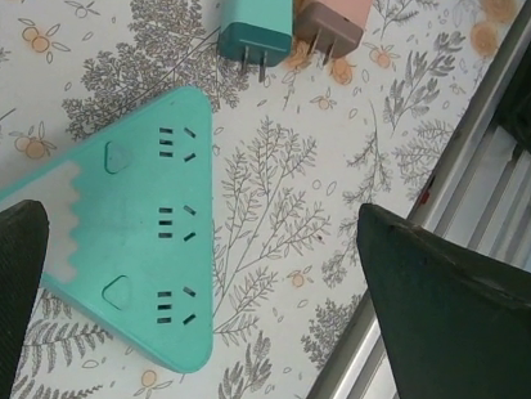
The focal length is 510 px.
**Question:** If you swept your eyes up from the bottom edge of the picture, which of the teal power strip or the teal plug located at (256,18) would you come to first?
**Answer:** the teal power strip

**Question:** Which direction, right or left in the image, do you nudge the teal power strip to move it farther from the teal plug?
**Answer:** left

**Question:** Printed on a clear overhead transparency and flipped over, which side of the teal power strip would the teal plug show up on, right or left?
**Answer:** left

